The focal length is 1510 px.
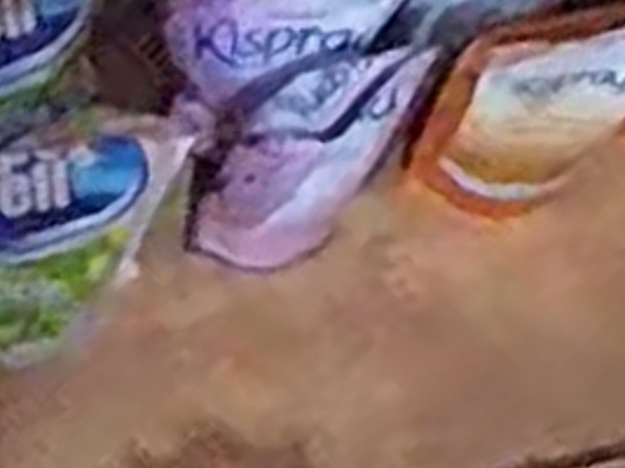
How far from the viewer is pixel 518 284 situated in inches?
32.56

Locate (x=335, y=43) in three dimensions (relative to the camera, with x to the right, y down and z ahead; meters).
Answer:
(0.010, -0.087, 0.690)

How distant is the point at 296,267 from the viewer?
2.590 ft

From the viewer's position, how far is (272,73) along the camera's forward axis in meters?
0.70

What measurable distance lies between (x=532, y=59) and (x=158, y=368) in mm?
244

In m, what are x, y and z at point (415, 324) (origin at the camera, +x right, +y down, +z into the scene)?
(0.052, 0.047, 0.803)

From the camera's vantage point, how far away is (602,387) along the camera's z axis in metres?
0.83

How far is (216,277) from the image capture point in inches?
31.00

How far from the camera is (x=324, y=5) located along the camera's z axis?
675 millimetres

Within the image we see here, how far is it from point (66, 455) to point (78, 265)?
0.465ft

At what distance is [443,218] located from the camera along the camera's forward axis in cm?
80.0

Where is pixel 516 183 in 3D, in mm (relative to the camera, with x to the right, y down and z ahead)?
(100, -25, 770)

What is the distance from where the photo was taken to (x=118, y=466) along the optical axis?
2.457 feet

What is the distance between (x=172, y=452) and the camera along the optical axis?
2.487ft

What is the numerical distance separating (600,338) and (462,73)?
215 millimetres
